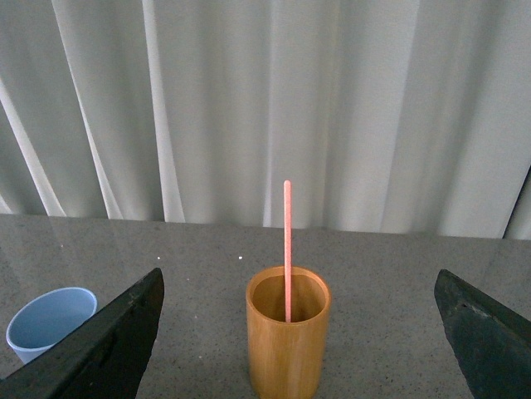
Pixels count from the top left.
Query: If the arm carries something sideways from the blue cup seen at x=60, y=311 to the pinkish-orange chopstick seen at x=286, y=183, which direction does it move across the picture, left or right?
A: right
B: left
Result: A
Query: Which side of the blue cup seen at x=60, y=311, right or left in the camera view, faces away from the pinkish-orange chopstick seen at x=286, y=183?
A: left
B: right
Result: A
